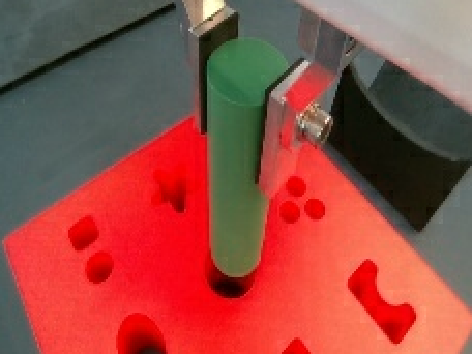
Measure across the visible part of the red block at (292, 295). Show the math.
Actual size ≈ 28.4 cm
Edges: (21, 295), (454, 295)
Apparent size = 454 - 21 = 433 px
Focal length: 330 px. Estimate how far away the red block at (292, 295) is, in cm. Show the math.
Distance from the camera = focal length × actual size / apparent size = 330 × 28.4 / 433 = 21.6 cm
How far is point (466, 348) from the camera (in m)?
0.253
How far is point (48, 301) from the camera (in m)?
0.204
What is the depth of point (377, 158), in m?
0.303
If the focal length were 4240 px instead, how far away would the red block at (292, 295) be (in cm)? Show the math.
Distance from the camera = focal length × actual size / apparent size = 4240 × 28.4 / 433 = 278.1 cm
